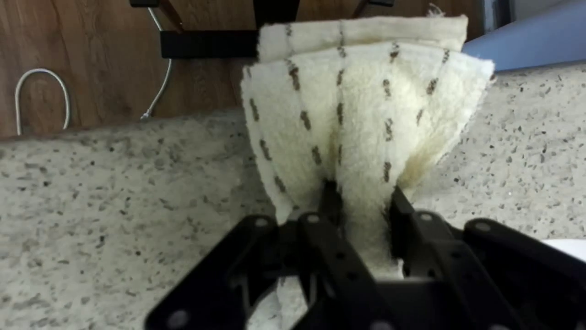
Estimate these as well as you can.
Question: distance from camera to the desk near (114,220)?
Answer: 17.1 cm

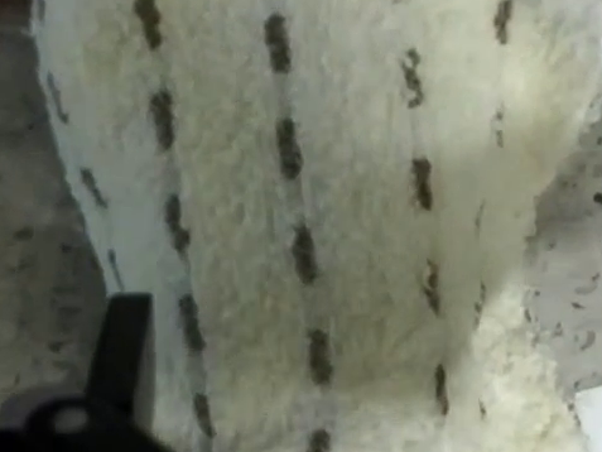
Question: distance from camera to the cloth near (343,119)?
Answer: 14.8 cm

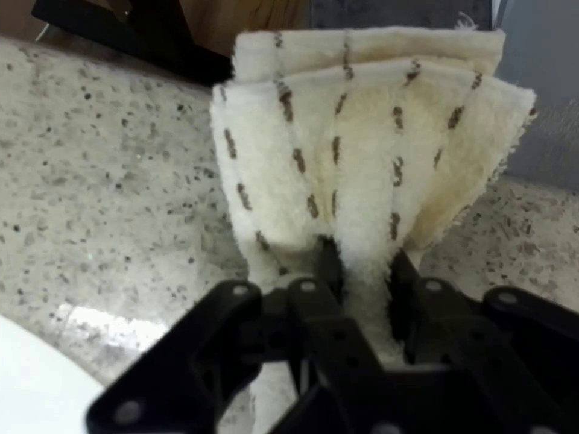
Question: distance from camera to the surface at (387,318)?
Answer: 14.4 cm

